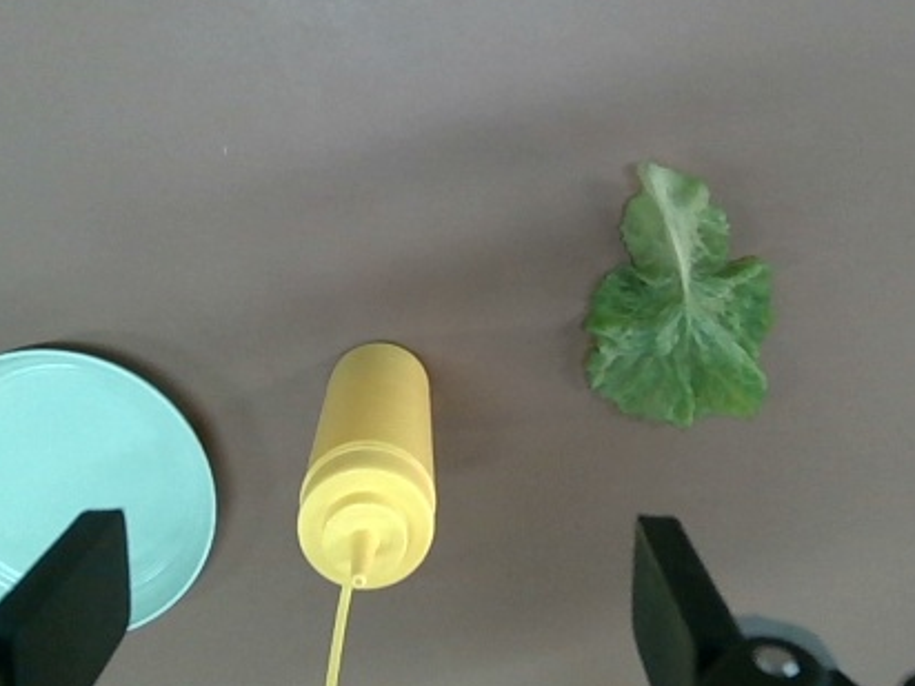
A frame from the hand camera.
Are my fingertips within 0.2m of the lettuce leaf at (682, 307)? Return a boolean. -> False
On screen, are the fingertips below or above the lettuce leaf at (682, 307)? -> Below
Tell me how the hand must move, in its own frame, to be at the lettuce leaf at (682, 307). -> Right: 0.156m; down: 0.032m; forward: 0.351m
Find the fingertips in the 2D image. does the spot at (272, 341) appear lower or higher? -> Higher
